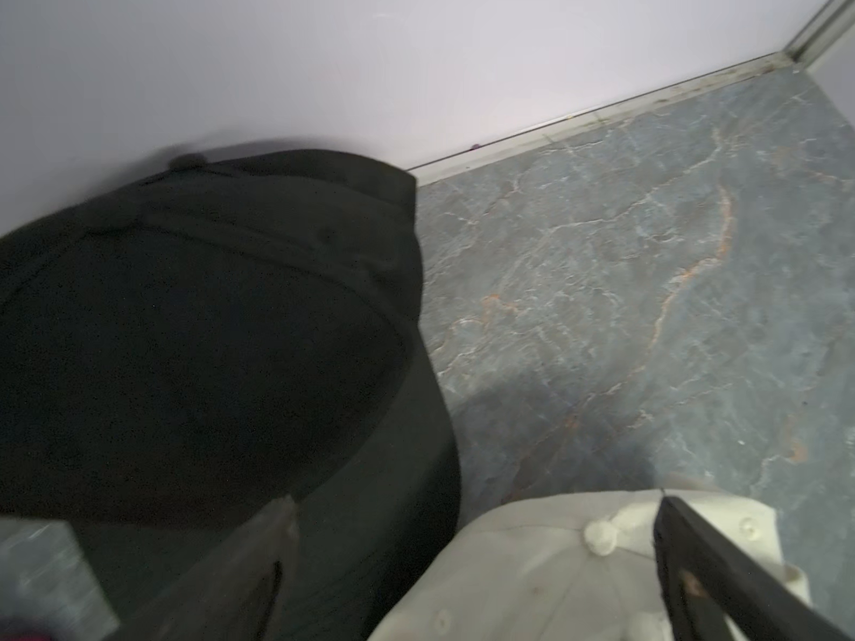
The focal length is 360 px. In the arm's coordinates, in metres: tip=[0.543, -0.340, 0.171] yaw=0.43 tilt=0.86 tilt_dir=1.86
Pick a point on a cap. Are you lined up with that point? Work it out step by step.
Cap: at (547, 570)
Where the gripper would land if lowered vertically: (433, 490)
Gap right in the image ≈ 0.047 m
Gap up in the image ≈ -0.027 m
Image right, in the arm's axes = (cos(yaw), sin(yaw)) = (cos(0.43), sin(0.43)) = (0.909, 0.417)
Image up, in the arm's axes = (-sin(yaw), cos(yaw)) = (-0.417, 0.909)
Move = gap right × image right + gap up × image up = 0.047 × (0.909, 0.417) + (-0.027) × (-0.417, 0.909) = (0.054, -0.005) m
New position = tip + move = (0.543, -0.340) + (0.054, -0.005) = (0.597, -0.345) m
Length of the move = √(0.054² + (-0.005)²) = 0.054 m
Lined up (within 0.02 m)? 0.054 ≥ 0.02, so no
